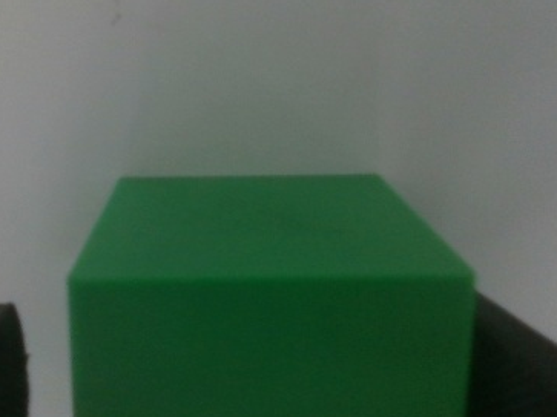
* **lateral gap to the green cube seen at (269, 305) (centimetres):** 0.4 right
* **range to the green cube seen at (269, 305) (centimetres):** 9.8
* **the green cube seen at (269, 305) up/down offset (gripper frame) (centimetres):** 1.9 up
